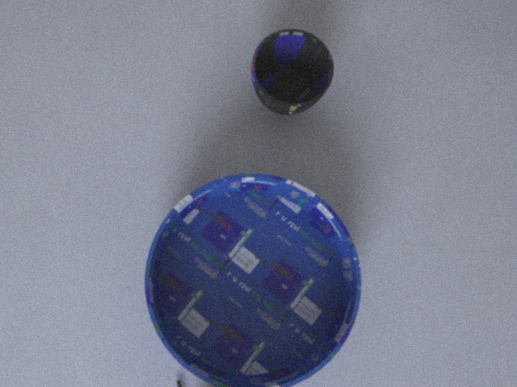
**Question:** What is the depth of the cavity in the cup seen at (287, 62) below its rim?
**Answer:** 1.6 inches

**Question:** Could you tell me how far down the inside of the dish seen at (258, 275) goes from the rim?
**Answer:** 1.6 inches

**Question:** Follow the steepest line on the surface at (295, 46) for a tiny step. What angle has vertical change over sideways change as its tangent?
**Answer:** 81°

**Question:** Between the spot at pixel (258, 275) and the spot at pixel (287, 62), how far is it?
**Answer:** 6.5 inches

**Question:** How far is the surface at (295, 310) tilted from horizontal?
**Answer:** 0°

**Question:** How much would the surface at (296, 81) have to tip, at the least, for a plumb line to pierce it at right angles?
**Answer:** 0°

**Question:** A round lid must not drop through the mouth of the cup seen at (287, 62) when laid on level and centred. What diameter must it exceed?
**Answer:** 2.1 inches

